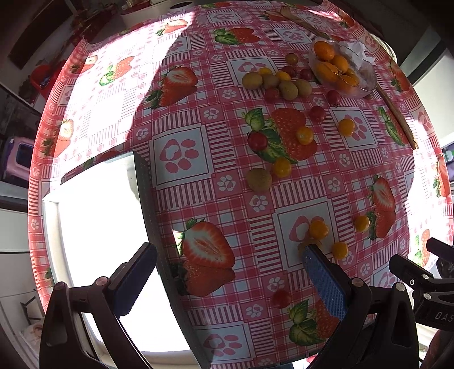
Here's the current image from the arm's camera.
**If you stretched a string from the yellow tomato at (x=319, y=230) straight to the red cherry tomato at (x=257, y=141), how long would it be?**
11.4 centimetres

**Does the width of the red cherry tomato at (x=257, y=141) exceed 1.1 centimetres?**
yes

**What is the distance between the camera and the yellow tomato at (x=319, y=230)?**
16.3 centimetres

